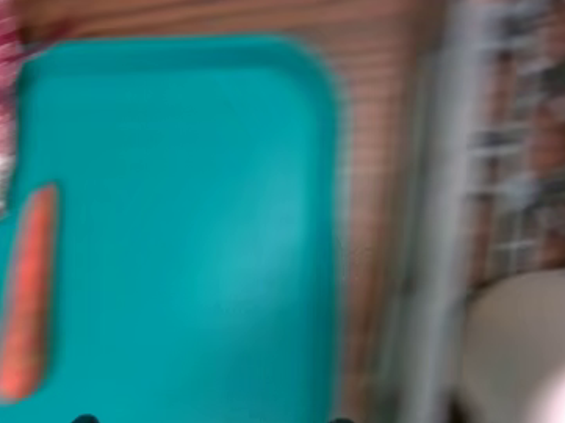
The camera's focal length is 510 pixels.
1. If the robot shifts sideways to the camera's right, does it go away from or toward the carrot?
away from
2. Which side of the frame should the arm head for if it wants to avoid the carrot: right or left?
right
